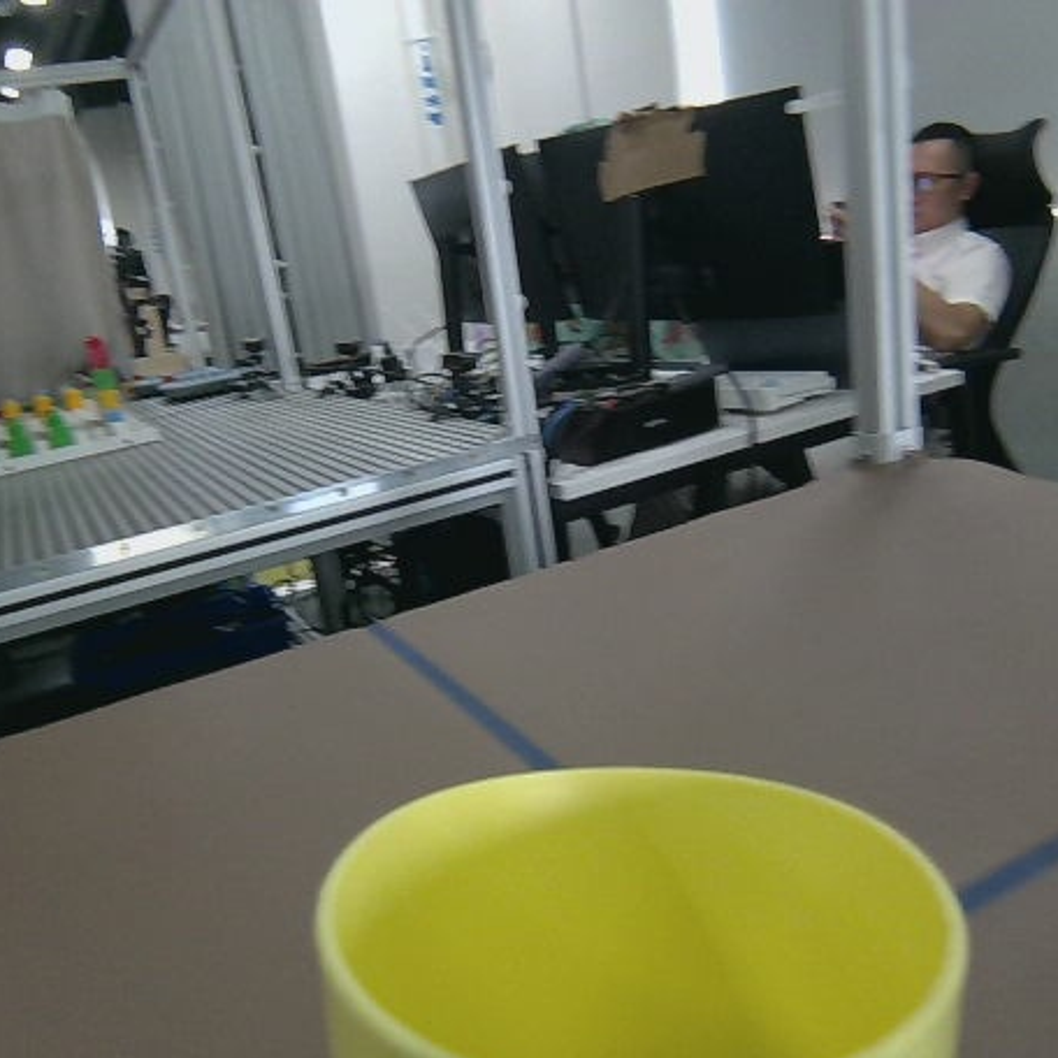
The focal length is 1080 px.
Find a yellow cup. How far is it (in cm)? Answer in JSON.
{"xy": [560, 940], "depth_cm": 15.9}
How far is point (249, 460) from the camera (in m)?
1.504
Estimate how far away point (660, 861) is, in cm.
15.9
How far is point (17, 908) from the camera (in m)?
0.398
